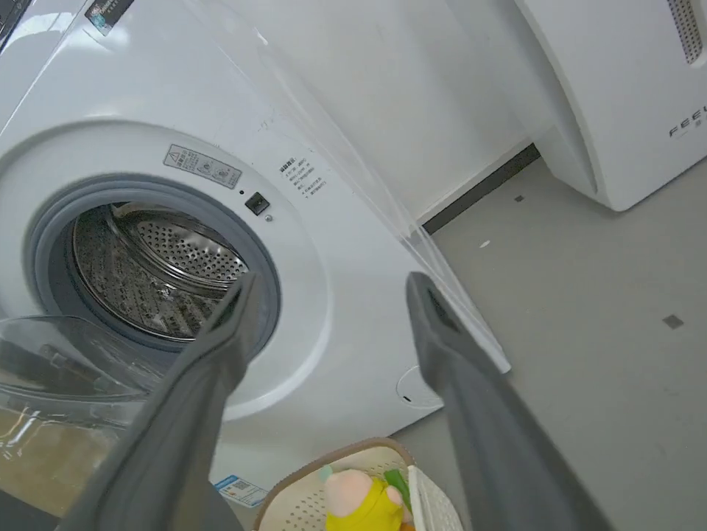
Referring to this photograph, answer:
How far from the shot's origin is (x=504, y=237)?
0.84 metres

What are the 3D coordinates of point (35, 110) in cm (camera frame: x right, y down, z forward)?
(-32.0, -15.6, 33.3)

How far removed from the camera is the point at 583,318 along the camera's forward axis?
59.8cm

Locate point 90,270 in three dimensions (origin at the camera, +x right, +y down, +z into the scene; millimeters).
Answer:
(-439, 8, 571)

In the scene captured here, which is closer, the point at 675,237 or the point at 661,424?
the point at 661,424

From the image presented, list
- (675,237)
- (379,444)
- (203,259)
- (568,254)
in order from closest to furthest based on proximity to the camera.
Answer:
(379,444) < (675,237) < (568,254) < (203,259)

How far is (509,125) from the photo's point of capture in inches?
35.01

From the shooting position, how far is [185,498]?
0.06 metres

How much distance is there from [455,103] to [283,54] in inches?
15.81

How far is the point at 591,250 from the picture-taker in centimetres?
67.0

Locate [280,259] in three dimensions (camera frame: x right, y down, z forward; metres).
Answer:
(-0.095, -0.008, 0.464)

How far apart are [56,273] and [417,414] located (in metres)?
0.59

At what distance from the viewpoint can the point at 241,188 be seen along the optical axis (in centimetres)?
41.1

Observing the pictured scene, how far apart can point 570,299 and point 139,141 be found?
67.7cm

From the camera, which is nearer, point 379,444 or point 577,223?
point 379,444

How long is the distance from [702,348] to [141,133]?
71.3cm

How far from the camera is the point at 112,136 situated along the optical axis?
1.214ft

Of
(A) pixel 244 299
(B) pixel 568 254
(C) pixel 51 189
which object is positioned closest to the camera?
(A) pixel 244 299

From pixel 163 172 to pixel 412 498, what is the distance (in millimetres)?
454

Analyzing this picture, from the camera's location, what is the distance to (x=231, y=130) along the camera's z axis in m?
0.36

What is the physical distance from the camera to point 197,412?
0.227 feet

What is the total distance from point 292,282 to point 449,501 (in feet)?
1.20
